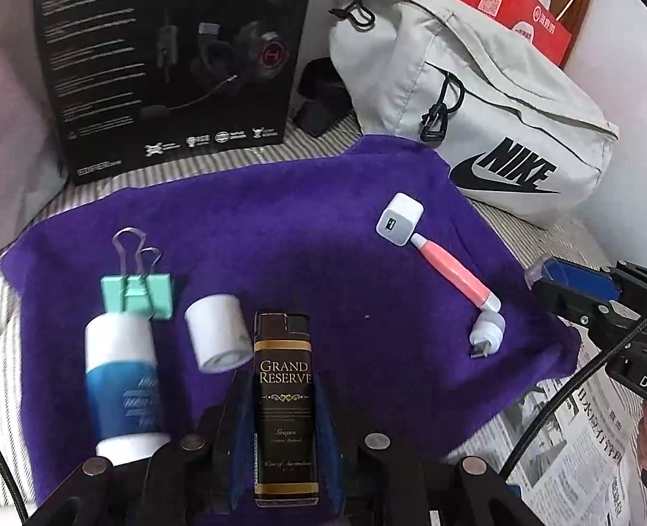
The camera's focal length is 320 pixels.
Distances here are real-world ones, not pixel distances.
d(the spot at (11, 264), the spot at (288, 460))	0.201 meters
the spot at (191, 233) depth	0.206 meters
closer to viewer the spot at (367, 112) vs the spot at (463, 321)	the spot at (463, 321)
the spot at (450, 264) vs the spot at (288, 460) farther	the spot at (450, 264)
the spot at (11, 264) depth from viewpoint	0.132 meters
depth to the spot at (212, 93)	0.232 meters
